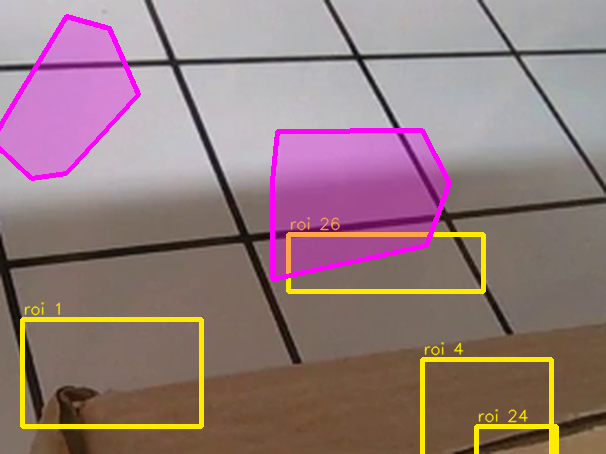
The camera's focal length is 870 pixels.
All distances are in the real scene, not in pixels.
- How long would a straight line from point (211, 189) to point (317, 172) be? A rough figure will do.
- ~5 centimeters
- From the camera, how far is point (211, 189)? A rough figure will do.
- ~37 centimeters
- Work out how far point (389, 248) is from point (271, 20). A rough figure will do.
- ~14 centimeters
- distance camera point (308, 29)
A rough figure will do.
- ~45 centimeters
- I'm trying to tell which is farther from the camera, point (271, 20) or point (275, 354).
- Point (271, 20)
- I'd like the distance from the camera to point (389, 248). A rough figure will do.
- ~38 centimeters
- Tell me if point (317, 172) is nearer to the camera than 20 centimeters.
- Nope
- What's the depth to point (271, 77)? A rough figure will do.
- ~42 centimeters
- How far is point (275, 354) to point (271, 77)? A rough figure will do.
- ~15 centimeters
